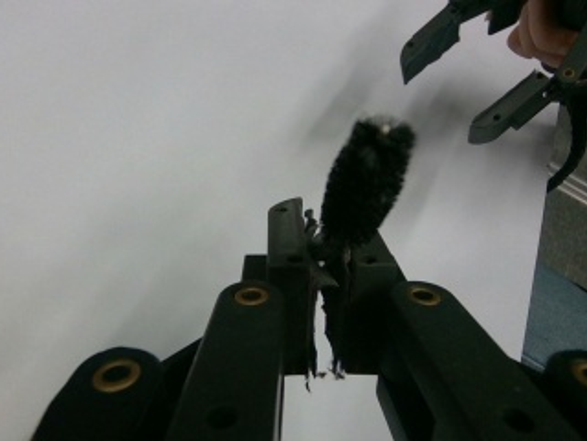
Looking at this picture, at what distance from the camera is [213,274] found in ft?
0.739

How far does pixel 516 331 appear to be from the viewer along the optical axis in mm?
251

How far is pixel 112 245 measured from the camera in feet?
0.723

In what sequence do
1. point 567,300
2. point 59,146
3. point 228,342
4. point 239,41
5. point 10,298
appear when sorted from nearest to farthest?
point 228,342, point 10,298, point 59,146, point 239,41, point 567,300

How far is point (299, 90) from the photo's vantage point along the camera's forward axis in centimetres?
31.2

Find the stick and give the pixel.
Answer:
(365, 180)

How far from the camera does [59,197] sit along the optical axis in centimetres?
22.7

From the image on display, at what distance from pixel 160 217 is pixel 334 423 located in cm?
14.9

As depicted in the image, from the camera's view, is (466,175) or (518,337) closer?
(518,337)

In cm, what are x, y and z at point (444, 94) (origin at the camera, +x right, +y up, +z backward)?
(13.0, 10.8, -34.7)

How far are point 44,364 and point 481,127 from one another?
0.800 ft

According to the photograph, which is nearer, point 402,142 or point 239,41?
point 402,142

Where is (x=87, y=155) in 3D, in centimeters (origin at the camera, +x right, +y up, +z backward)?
(-13.0, 4.1, -24.4)

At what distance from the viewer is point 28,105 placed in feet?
0.828

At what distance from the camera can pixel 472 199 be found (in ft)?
0.972

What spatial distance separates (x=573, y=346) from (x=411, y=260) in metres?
0.199

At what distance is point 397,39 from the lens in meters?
0.372

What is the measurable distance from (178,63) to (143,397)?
0.293m
